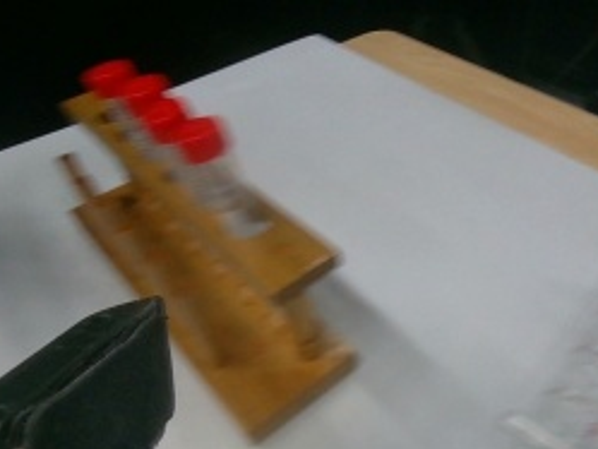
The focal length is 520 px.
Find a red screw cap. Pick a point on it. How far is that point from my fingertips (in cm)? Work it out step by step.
Where the fingertips would meet: pixel (412, 327), depth ≈ 11.2 cm
Red screw cap: pixel (200, 138), depth ≈ 20.3 cm
Ahead = object depth - fingertip depth = 20.3 - 11.2 = 9.1 cm
Right of the fingertips ≈ -7.5 cm
Down from the fingertips ≈ -6.7 cm
Distance = √(ahead² + right² + down²) = √(9.1² + (-7.5)² + (-6.7)²) = 13.6 cm
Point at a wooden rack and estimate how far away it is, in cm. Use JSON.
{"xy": [267, 356], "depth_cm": 27.3}
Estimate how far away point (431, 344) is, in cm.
29.0
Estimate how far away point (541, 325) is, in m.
0.293
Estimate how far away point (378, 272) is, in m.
0.331
